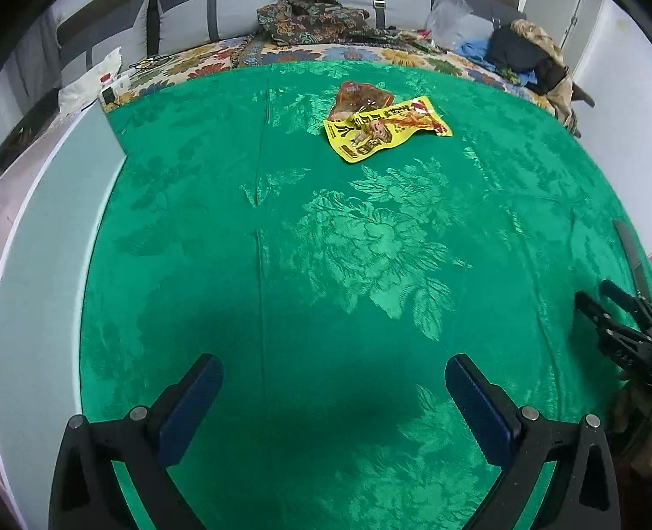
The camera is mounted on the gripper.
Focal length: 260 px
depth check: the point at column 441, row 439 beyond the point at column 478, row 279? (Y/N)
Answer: N
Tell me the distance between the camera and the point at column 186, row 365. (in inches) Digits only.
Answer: 5.9
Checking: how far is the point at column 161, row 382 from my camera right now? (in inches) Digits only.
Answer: 5.6
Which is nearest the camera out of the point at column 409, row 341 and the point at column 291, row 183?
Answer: point at column 409, row 341
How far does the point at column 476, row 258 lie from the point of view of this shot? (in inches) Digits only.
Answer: 7.7
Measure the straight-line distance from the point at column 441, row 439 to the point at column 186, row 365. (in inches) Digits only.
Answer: 7.0
